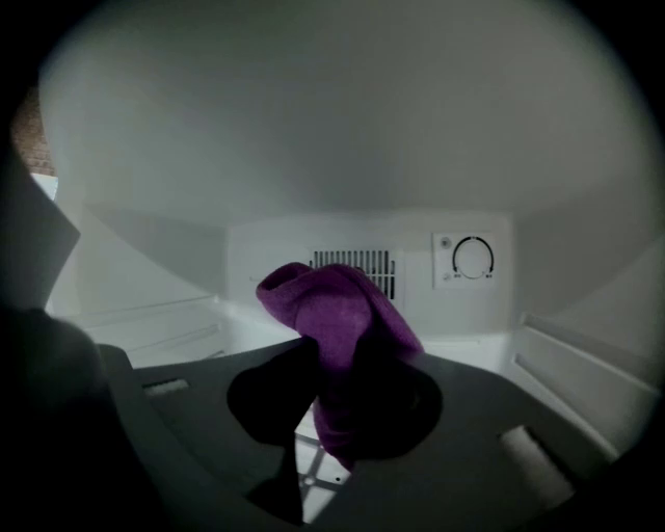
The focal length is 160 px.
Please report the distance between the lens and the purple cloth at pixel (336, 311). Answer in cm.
8.6cm
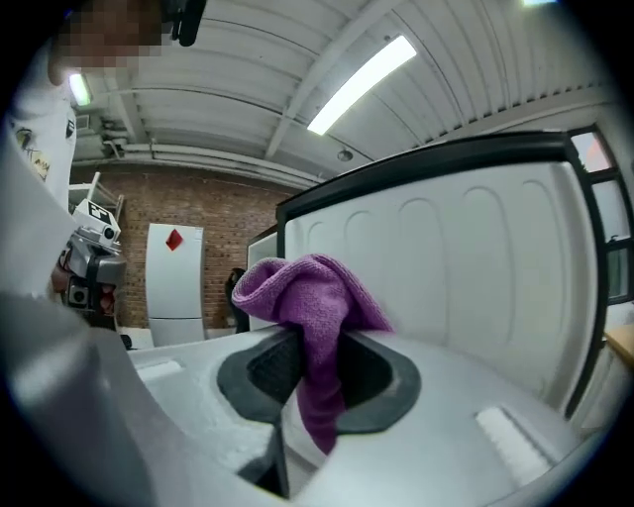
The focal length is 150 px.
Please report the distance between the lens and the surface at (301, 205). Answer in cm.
19.4cm
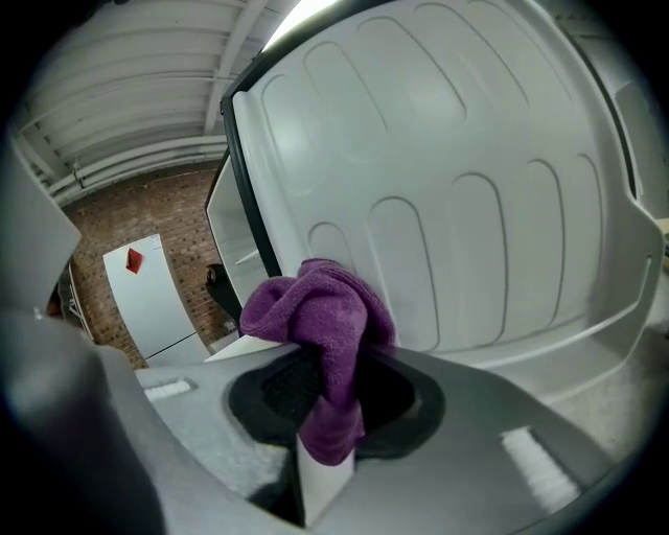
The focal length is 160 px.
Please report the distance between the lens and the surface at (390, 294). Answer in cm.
12.7cm
